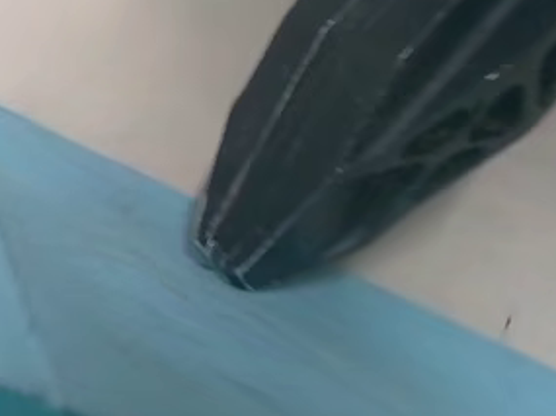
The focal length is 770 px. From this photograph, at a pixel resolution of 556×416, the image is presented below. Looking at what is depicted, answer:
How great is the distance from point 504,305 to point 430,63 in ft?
0.120

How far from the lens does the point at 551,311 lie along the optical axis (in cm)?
10.4

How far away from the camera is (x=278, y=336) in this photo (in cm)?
9.1

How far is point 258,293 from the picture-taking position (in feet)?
0.298

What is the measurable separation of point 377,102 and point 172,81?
5.2cm

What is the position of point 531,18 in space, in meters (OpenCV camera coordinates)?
(0.025, -0.019, 0.085)

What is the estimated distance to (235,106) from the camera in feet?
0.308

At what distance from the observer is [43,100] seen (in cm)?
12.1

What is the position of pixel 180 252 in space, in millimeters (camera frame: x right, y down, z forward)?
(-12, 5, 93)

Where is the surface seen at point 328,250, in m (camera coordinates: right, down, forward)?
(0.006, 0.005, 0.096)

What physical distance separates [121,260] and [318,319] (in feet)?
0.081

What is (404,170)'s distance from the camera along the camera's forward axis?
0.090m

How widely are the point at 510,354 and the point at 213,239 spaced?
3.8cm

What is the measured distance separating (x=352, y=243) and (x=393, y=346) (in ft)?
0.045

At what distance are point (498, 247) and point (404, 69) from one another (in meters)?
0.036

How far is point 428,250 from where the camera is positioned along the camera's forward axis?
4.20 inches

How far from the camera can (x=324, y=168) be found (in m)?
0.085

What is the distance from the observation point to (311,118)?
3.38 inches
